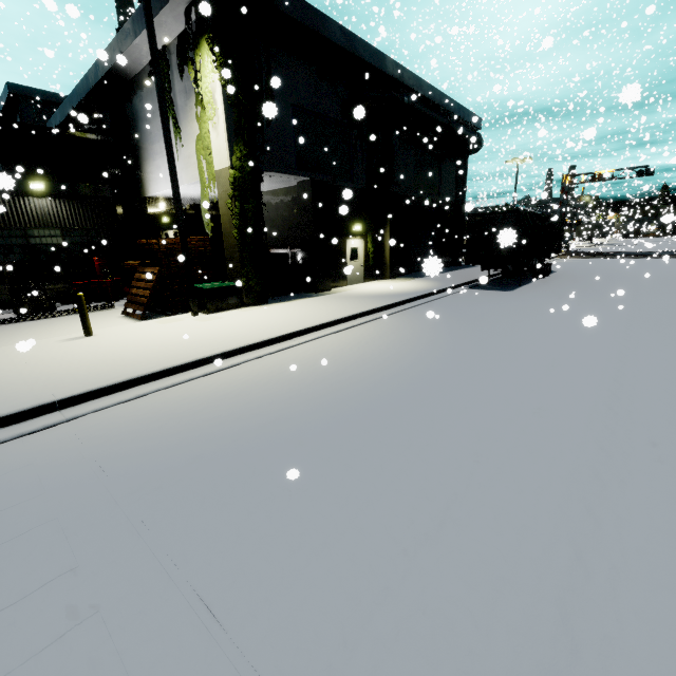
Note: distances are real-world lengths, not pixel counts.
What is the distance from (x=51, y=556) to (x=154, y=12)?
16.0 meters

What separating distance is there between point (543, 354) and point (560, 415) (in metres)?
2.99

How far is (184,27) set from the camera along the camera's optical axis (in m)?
12.2

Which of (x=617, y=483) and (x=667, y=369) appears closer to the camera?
(x=617, y=483)

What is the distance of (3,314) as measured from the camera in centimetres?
1450

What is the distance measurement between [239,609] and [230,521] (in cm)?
88

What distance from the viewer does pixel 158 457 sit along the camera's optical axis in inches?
168

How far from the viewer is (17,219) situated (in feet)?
48.2

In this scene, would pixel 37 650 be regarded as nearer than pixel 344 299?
Yes

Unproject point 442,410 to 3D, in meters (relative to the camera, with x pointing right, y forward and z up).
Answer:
(1.60, 5.19, -1.11)

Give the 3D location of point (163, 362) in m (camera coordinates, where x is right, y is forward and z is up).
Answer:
(-3.59, 6.94, -0.51)

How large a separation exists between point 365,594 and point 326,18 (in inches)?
693

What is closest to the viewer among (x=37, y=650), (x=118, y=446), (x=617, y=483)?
(x=37, y=650)

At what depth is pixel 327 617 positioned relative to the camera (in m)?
2.39

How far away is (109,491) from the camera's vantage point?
373 centimetres

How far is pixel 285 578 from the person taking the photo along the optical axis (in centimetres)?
269

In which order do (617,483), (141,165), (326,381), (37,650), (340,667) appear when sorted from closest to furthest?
(340,667) → (37,650) → (617,483) → (326,381) → (141,165)

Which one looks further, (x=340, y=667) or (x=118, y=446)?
(x=118, y=446)

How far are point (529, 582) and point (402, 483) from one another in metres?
1.36

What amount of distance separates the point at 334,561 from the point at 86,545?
89.1 inches

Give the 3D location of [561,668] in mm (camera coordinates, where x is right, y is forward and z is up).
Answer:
(1368, 2070, -2022)

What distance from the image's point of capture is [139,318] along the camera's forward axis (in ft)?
38.4

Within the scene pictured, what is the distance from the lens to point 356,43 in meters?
14.3
